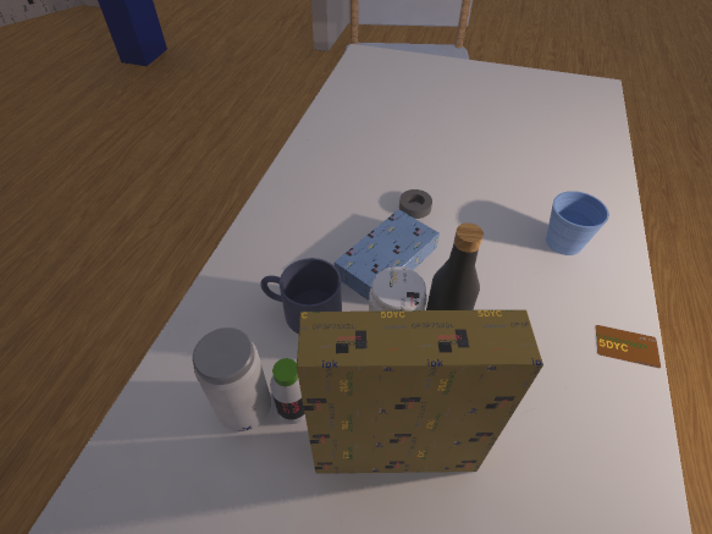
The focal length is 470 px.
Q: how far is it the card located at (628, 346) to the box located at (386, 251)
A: 38.6 centimeters
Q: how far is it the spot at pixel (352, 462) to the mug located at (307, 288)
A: 28.9 centimeters
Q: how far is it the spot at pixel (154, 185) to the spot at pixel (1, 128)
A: 90.5 centimeters
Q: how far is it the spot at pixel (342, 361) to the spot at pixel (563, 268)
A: 55.7 centimeters
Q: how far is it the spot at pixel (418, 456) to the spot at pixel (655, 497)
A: 29.3 centimeters
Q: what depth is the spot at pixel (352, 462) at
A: 54.9 centimeters
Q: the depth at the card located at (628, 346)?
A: 69.8 centimeters
